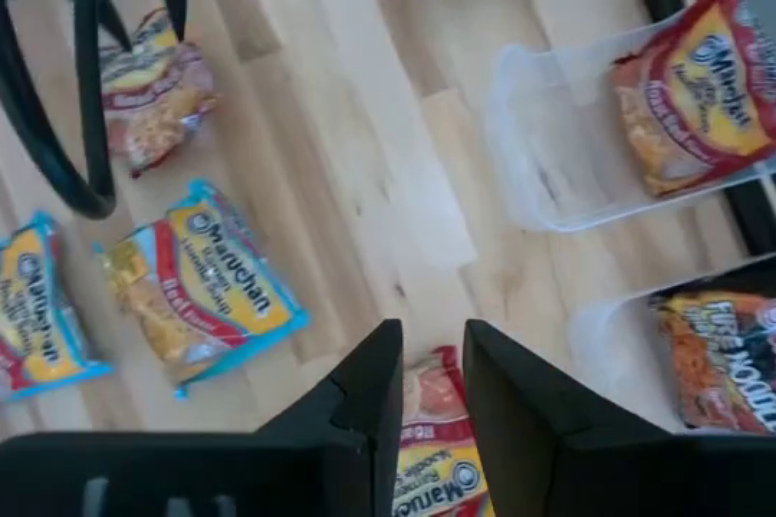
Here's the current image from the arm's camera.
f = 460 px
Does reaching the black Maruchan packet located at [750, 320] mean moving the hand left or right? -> Right
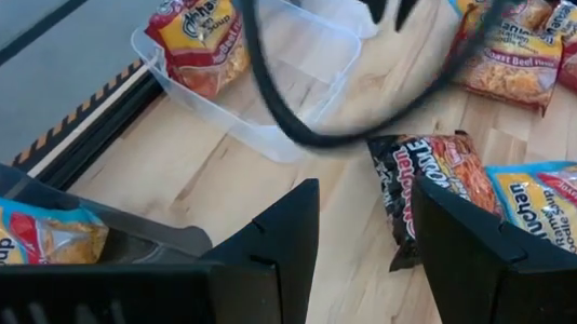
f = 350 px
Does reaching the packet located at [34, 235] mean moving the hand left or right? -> Left
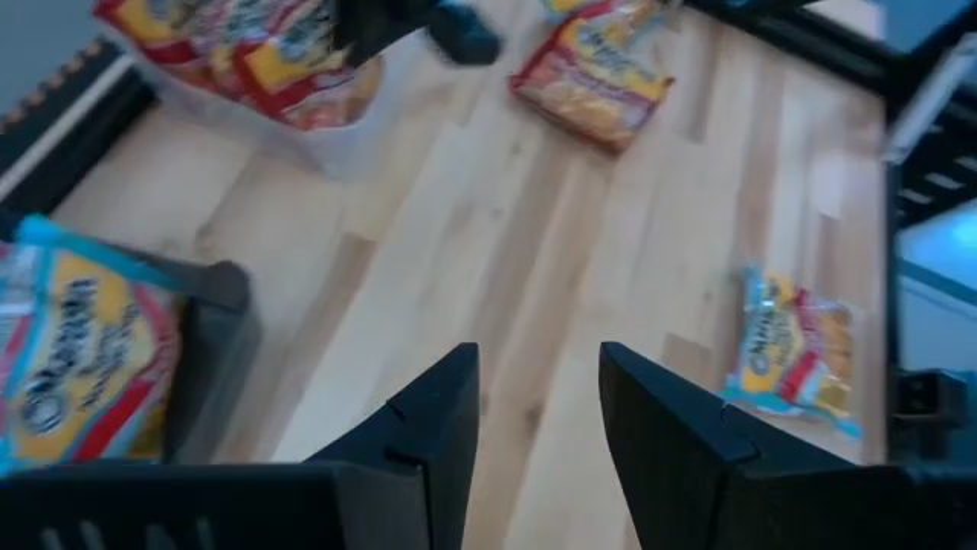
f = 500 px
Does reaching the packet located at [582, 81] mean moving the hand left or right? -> Right
